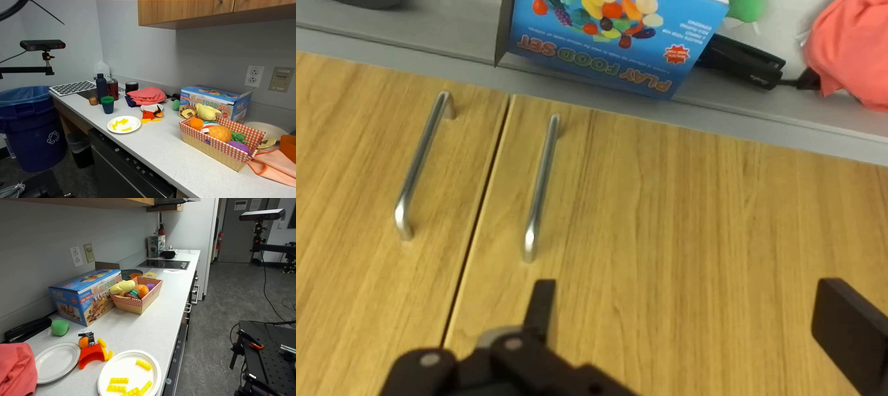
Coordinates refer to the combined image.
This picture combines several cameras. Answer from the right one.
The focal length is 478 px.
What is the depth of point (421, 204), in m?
0.313
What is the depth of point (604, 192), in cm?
33.6
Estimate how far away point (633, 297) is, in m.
0.303
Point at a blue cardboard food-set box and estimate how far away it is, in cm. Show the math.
Pixel: (613, 46)
Edge pixels: (497, 50), (703, 50)
Size in the image = 703 − 497 = 206 px
True size ≈ 30.6 cm
Distance = focal length × true size / size in the image = 478 × 30.6 / 206 = 71.0 cm
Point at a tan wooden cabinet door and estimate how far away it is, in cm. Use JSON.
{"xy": [705, 216], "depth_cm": 33.9}
